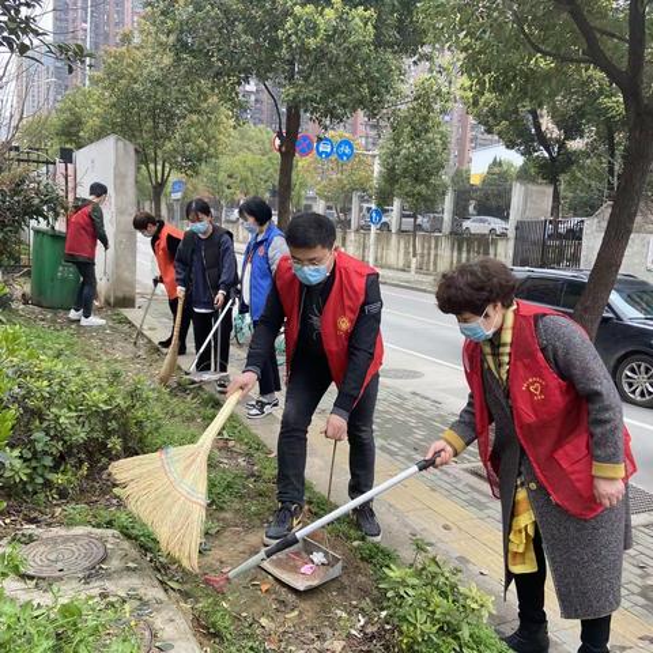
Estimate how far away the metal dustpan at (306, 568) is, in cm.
313.7
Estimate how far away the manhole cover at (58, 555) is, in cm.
280.7
